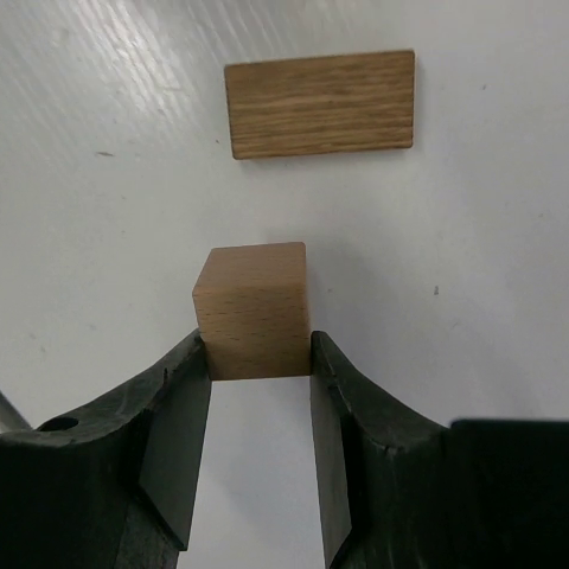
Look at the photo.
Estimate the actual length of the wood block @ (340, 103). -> 0.059 m
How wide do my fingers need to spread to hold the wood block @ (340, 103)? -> 0.029 m
